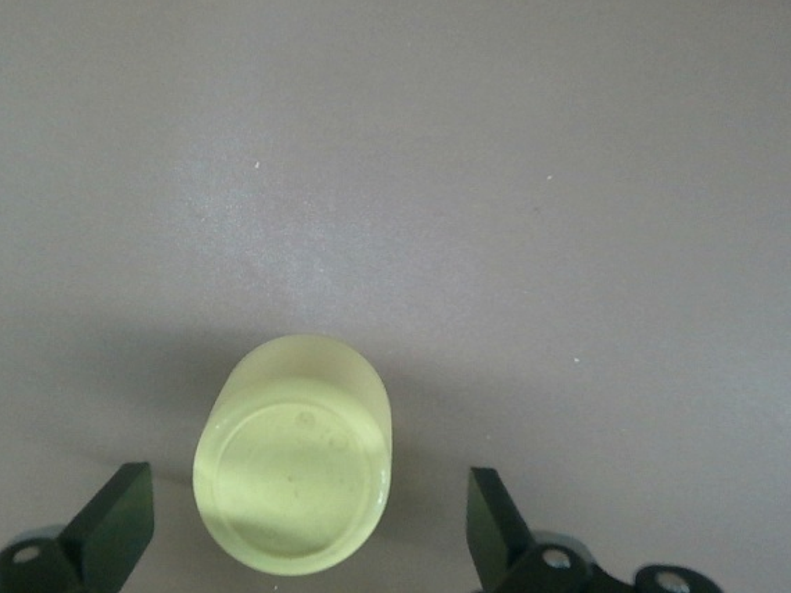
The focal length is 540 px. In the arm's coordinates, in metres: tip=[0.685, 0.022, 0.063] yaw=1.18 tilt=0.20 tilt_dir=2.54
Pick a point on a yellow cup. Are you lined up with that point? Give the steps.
Yellow cup: pixel (293, 471)
Going straight down, the gripper lands at: (315, 481)
Error right in the image ≈ -0.006 m
Error up in the image ≈ 0.007 m
Image right, in the arm's axes = (cos(yaw), sin(yaw)) = (cos(1.18), sin(1.18)) = (0.381, 0.925)
Image up, in the arm's axes = (-sin(yaw), cos(yaw)) = (-0.925, 0.381)
Move = error right × image right + error up × image up = -0.006 × (0.381, 0.925) + 0.007 × (-0.925, 0.381) = (-0.009, -0.003) m
New position = tip + move = (0.685, 0.022) + (-0.009, -0.003) = (0.676, 0.019) m
Length of the move = √((-0.009)² + (-0.003)²) = 0.009 m
Lined up (within 0.02 m)? 0.009 < 0.02, so yes
